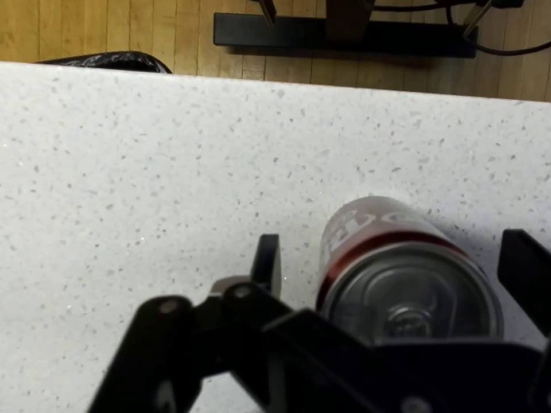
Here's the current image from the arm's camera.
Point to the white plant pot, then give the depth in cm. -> no white plant pot in view
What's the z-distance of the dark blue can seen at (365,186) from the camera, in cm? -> can't see any dark blue can
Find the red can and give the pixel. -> (383,226)
